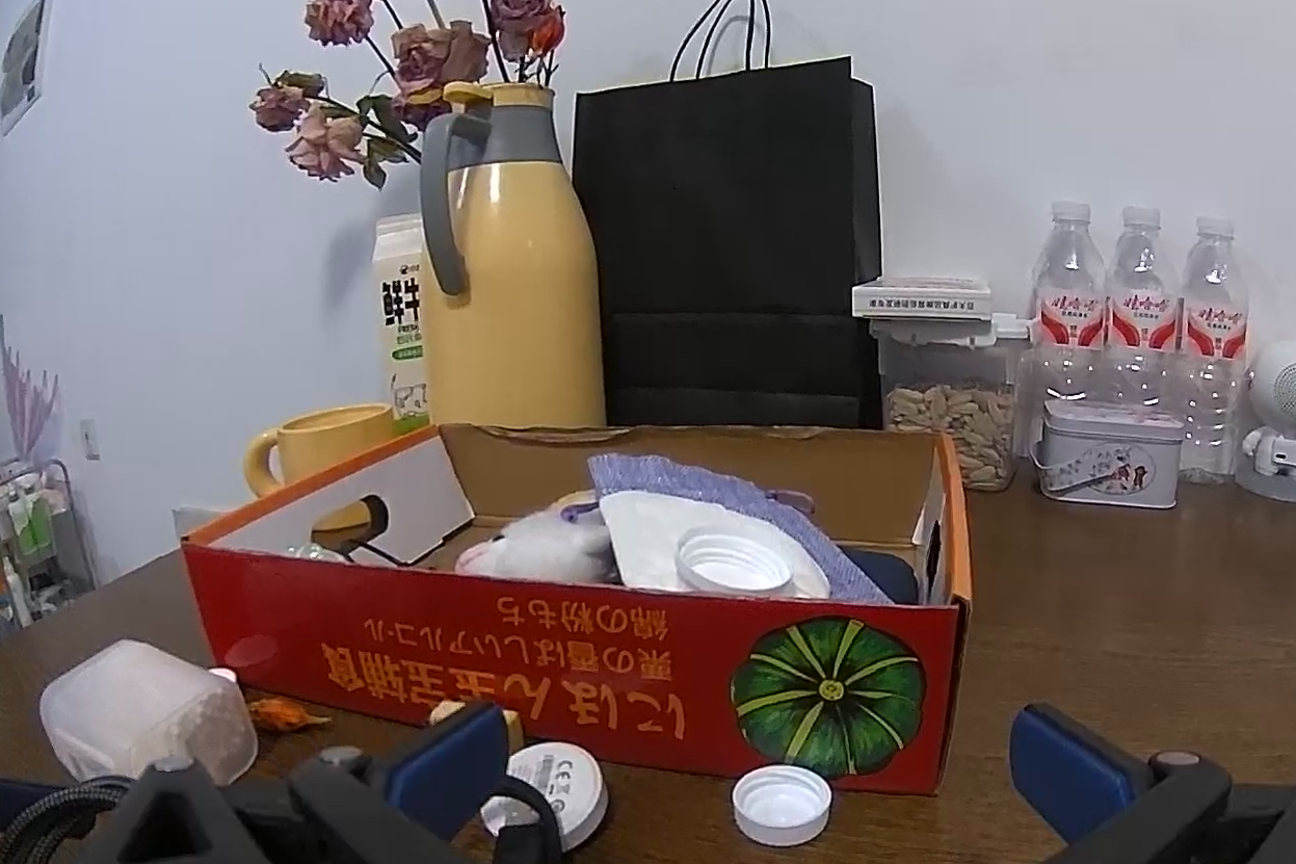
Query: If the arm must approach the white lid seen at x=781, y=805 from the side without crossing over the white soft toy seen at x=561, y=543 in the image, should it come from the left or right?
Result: right
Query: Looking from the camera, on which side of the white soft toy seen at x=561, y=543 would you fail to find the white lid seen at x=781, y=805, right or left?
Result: left
